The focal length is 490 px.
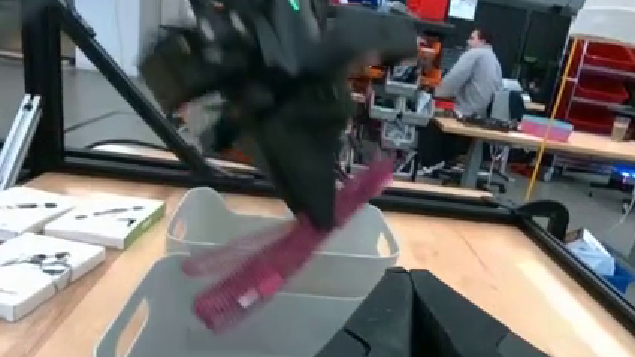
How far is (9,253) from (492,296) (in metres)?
0.485

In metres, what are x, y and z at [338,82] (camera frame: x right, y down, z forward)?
(0.012, -0.051, 0.264)

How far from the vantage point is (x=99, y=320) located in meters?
0.400

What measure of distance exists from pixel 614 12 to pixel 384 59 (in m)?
0.116

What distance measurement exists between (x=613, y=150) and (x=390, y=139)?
125.6 cm

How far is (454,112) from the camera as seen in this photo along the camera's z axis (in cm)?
259.4

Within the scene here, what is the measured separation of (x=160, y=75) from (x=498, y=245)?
0.550 metres

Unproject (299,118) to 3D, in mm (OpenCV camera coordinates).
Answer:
(-9, -33, 276)

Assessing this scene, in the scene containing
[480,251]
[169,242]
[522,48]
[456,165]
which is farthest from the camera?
[522,48]

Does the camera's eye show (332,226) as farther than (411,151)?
No

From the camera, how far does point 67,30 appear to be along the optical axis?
26.67 inches

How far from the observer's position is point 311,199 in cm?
28.4

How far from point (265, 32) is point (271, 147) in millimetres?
63

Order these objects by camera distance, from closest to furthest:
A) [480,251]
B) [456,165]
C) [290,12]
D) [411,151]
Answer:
[290,12]
[480,251]
[411,151]
[456,165]

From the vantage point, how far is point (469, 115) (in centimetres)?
258.1

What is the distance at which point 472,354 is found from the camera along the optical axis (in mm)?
63

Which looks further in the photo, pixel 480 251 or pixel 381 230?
pixel 480 251

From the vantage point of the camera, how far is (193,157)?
2.418 ft

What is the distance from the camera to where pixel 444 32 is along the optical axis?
231.6 centimetres

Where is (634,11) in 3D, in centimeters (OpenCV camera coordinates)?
(14.9, -7.9, 21.7)

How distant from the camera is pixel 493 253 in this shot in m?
0.643

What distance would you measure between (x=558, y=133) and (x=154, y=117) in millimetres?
2348

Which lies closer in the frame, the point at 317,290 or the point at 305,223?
the point at 305,223
